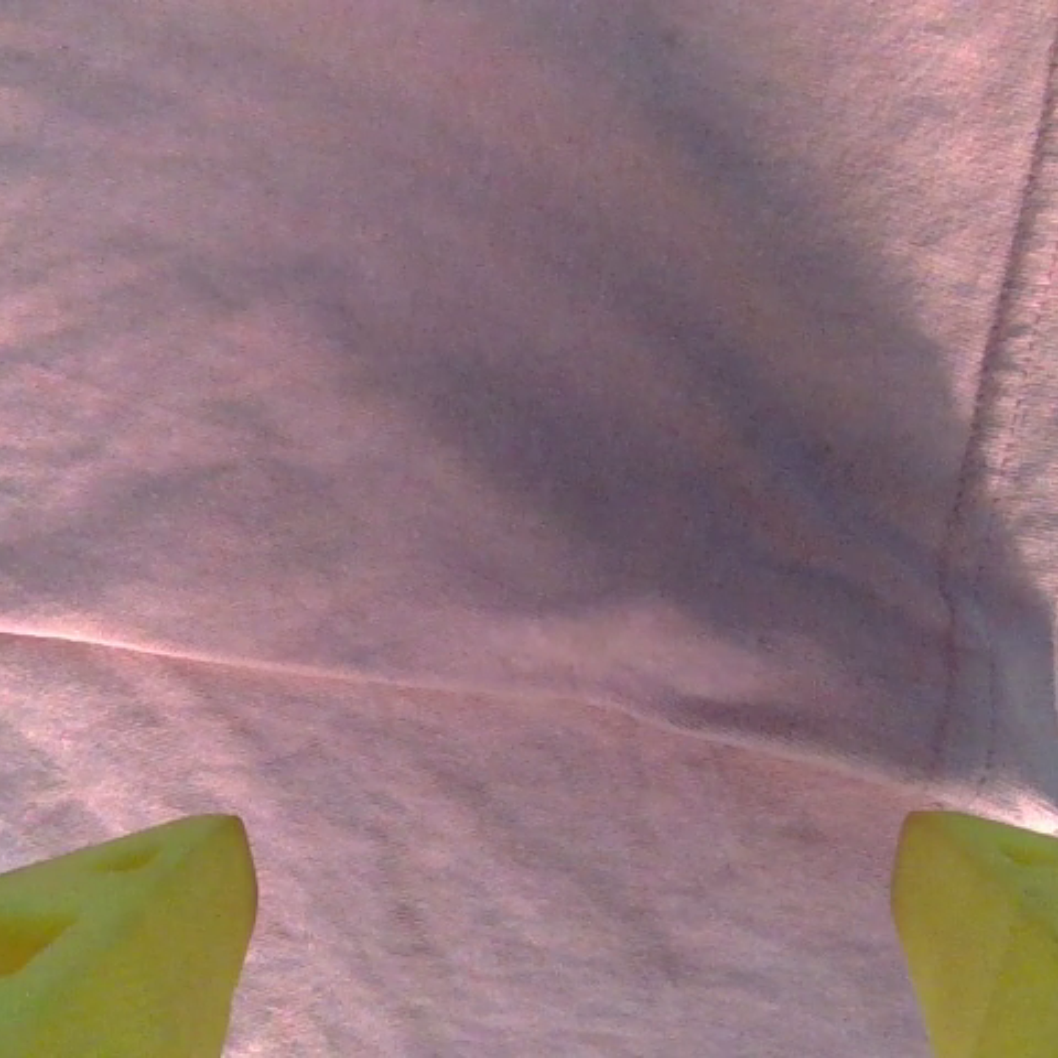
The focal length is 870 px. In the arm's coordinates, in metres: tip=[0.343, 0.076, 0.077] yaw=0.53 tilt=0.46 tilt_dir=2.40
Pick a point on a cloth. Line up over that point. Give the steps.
Cloth: pixel (547, 457)
Going straight down, the gripper lands at: (621, 718)
Gap right in the image ≈ -0.013 m
Gap up in the image ≈ 0.048 m
Image right, in the arm's axes = (cos(yaw), sin(yaw)) = (cos(0.53), sin(0.53)) = (0.863, 0.506)
Image up, in the arm's axes = (-sin(yaw), cos(yaw)) = (-0.506, 0.863)
Move = gap right × image right + gap up × image up = -0.013 × (0.863, 0.506) + 0.048 × (-0.506, 0.863) = (-0.036, 0.035) m
New position = tip + move = (0.343, 0.076) + (-0.036, 0.035) = (0.307, 0.111) m
Length of the move = √((-0.036)² + 0.035²) = 0.050 m
Lined up before the move (within 0.02 m)? 0.050 ≥ 0.02, so no
